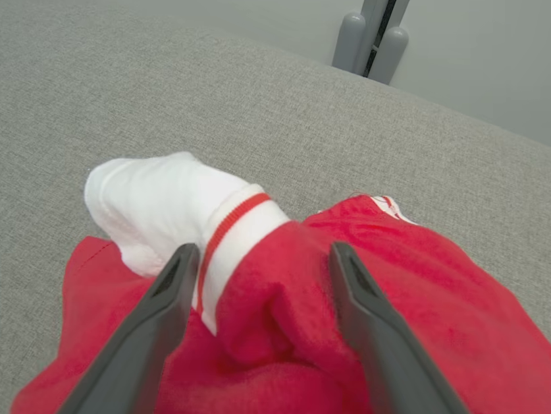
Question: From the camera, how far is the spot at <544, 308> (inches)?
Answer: The spot at <544, 308> sits about 7.3 in away.

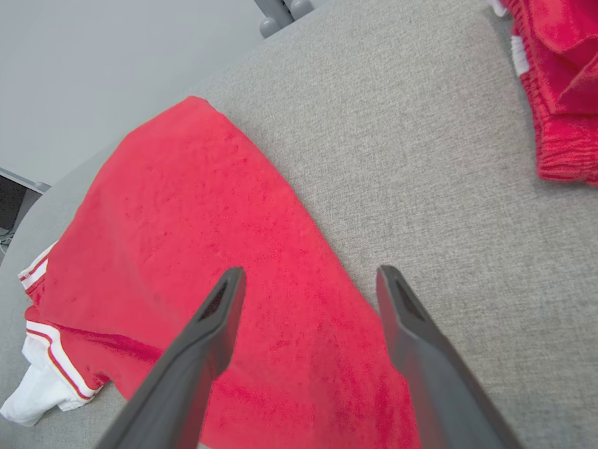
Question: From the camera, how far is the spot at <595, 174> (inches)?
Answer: The spot at <595, 174> sits about 4.6 in away.

